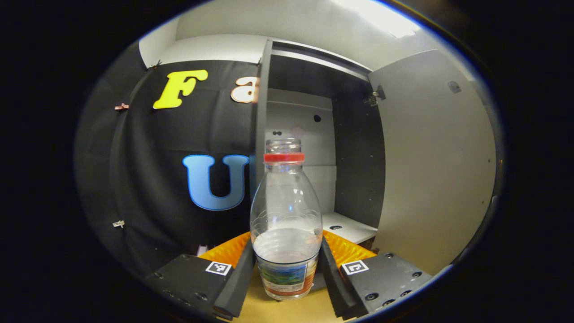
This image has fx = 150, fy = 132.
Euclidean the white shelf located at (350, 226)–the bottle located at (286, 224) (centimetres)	44.7
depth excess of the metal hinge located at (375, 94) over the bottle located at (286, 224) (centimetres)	25.1
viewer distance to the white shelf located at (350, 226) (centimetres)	41.8
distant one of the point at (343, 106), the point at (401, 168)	point at (343, 106)
